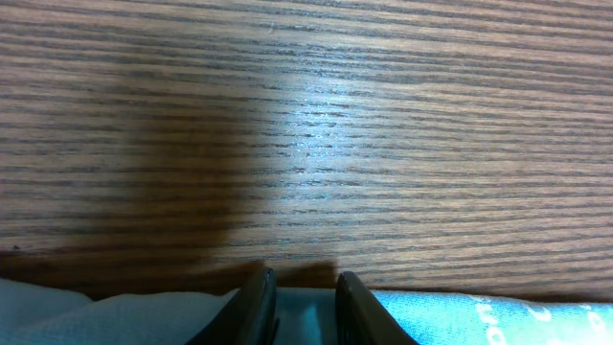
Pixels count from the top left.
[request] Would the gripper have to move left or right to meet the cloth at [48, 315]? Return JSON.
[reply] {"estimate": "left"}
